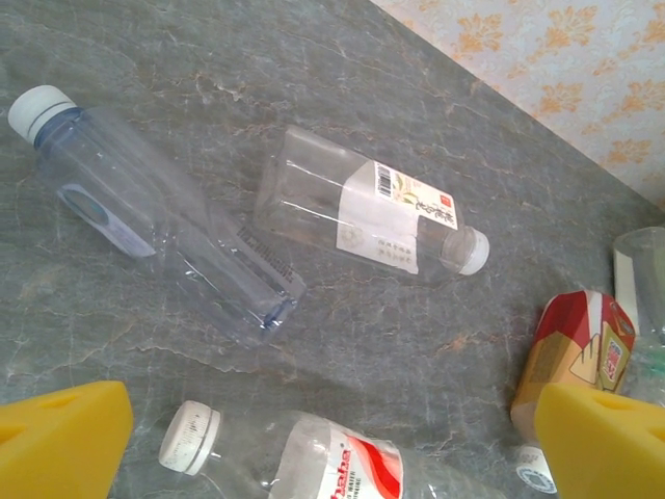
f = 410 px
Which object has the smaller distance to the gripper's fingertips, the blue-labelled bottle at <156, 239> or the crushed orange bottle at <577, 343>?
the blue-labelled bottle

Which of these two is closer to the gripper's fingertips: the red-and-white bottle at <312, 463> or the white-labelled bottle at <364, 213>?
the red-and-white bottle

